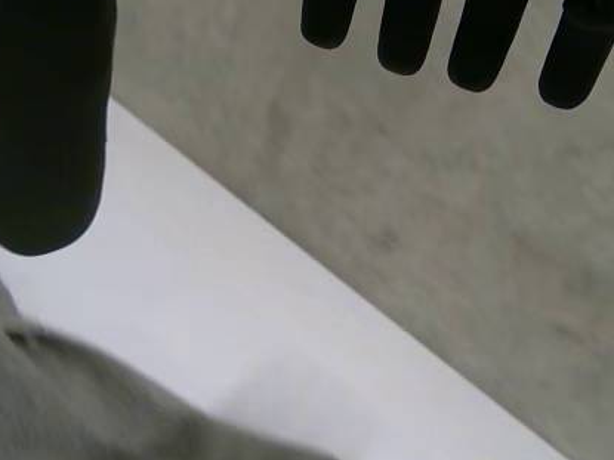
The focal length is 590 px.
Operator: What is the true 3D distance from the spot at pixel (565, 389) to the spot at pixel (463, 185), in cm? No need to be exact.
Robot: Approximately 23 centimeters.
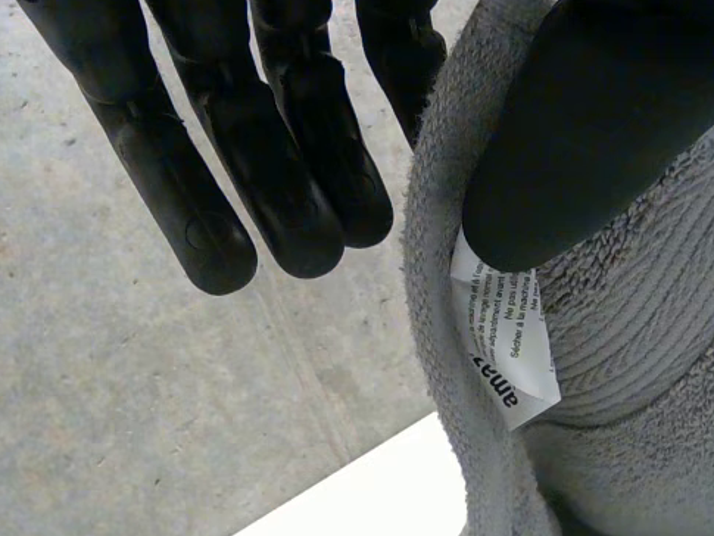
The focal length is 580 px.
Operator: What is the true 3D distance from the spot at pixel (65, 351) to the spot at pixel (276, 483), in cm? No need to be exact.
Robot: Approximately 29 centimeters.
